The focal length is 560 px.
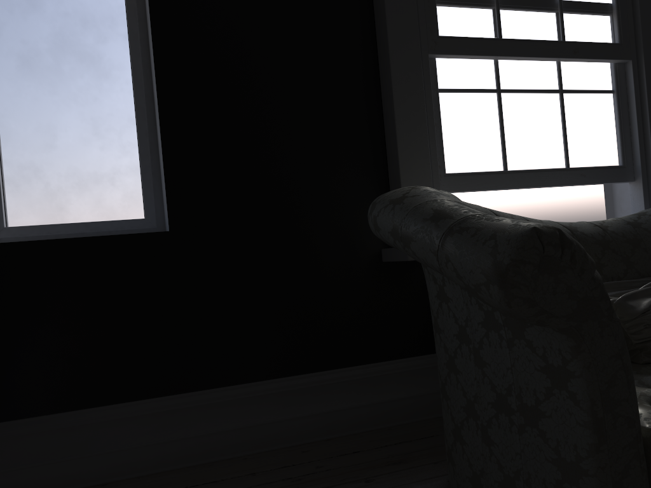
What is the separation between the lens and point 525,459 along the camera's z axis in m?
1.54

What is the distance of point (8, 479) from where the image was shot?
92.3 inches

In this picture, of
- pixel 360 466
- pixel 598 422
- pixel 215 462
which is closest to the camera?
pixel 598 422

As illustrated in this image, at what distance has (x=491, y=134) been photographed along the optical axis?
3.13 m

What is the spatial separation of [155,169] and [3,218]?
74cm

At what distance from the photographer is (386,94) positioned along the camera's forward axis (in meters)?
2.89

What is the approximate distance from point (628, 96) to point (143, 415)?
325cm

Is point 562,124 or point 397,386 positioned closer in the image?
point 397,386

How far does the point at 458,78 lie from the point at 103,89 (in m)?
1.87

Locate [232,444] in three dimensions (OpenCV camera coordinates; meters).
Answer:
(-0.44, 0.88, 2.63)

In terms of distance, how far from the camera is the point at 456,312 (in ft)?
5.93

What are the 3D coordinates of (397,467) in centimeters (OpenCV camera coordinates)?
(30, 88, 235)

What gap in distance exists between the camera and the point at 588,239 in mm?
2548

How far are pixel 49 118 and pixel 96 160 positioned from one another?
0.95ft

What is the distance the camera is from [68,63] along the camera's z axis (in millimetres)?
2807

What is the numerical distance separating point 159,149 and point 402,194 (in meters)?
1.44

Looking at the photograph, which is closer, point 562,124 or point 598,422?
point 598,422

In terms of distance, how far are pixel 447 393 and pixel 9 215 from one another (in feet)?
7.17

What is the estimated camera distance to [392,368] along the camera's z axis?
292cm

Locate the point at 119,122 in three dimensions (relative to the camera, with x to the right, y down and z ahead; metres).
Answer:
(-1.05, -0.67, 2.87)

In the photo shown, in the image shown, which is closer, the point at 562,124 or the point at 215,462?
the point at 215,462

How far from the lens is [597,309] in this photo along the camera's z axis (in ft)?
4.25

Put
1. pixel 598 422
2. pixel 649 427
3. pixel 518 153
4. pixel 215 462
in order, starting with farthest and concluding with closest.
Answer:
1. pixel 518 153
2. pixel 215 462
3. pixel 649 427
4. pixel 598 422
